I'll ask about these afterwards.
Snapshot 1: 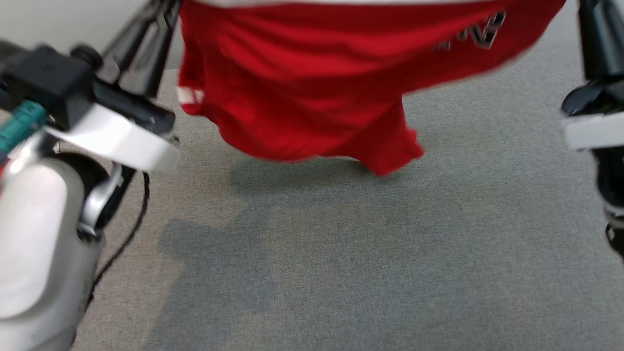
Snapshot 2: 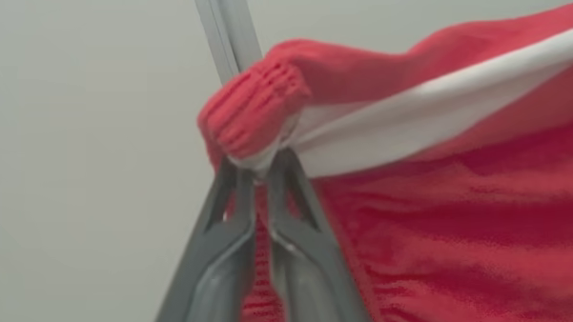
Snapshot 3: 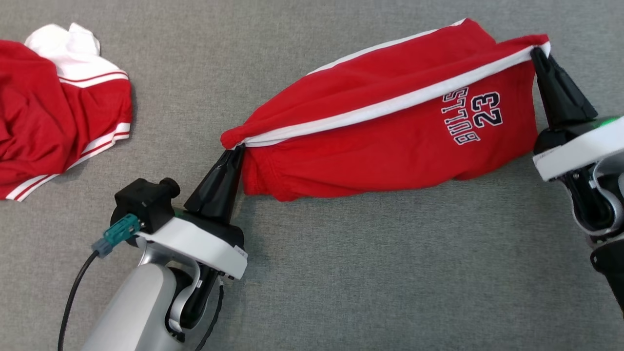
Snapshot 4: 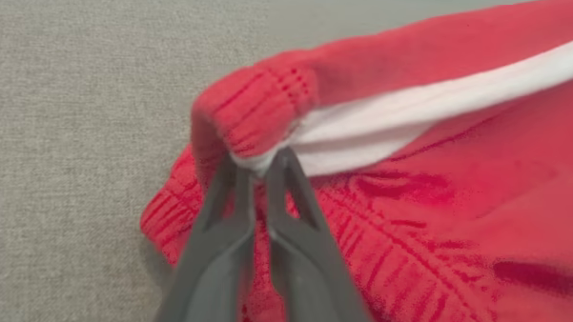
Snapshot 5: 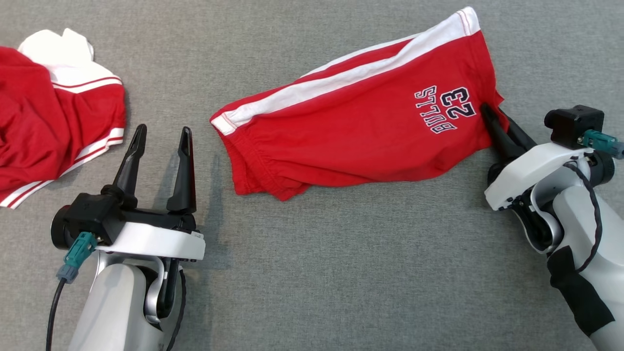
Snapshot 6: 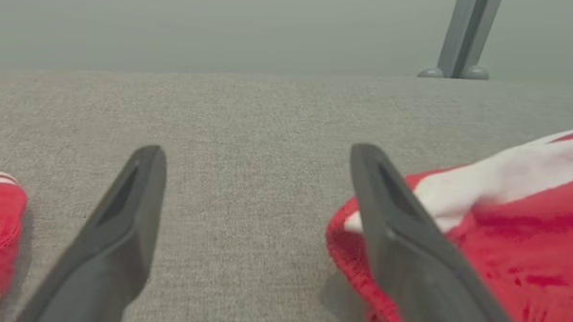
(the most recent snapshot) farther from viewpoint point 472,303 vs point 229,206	point 229,206
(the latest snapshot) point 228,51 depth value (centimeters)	62
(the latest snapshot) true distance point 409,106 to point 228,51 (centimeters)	36
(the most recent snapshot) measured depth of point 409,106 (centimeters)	32
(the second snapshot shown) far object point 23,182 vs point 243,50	point 243,50
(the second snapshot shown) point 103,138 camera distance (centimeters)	56
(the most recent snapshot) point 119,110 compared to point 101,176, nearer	point 101,176
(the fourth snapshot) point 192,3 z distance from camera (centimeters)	28
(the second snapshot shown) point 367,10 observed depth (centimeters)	72
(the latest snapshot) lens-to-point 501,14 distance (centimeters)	64
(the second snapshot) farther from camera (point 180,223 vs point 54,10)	point 180,223
